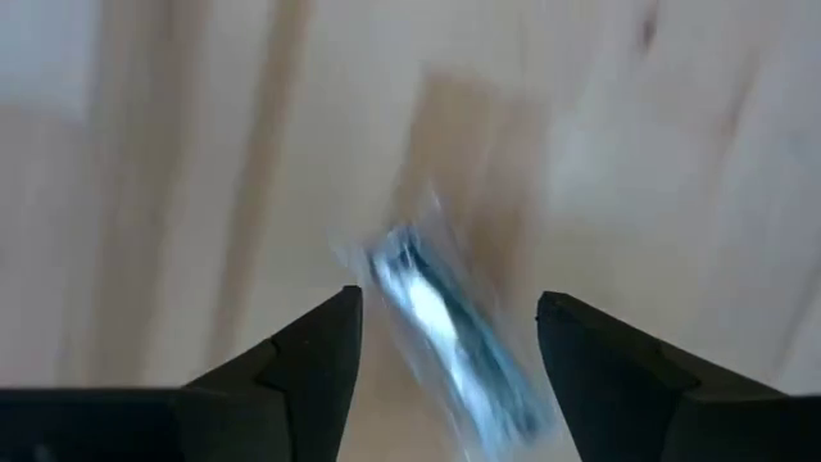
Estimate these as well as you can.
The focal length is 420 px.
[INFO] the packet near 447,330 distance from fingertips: 2cm.
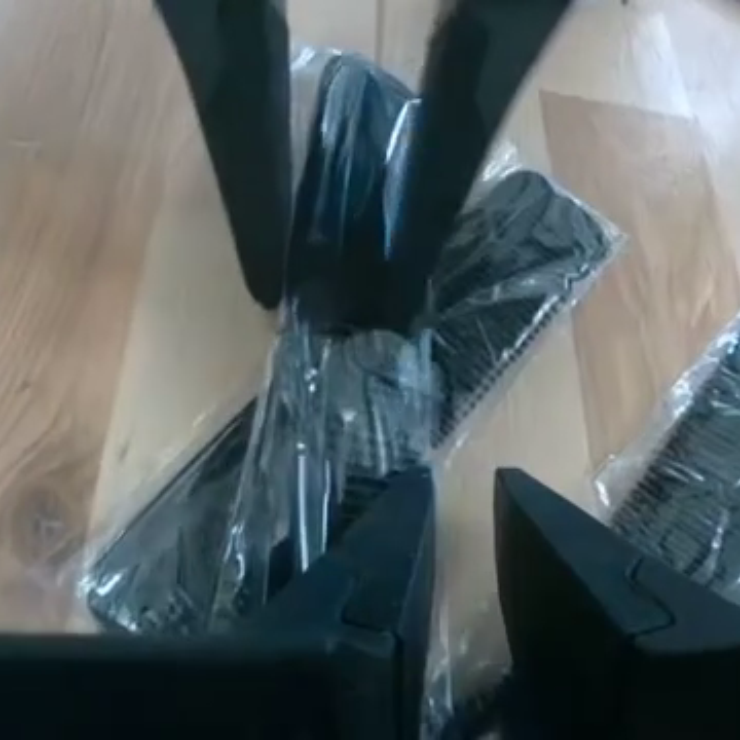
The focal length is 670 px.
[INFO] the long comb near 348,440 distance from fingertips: 2cm.
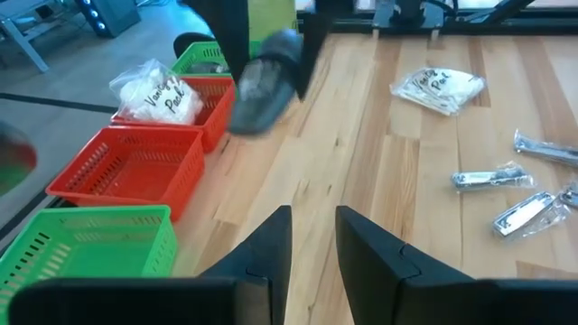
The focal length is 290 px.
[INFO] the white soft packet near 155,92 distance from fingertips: 38cm.
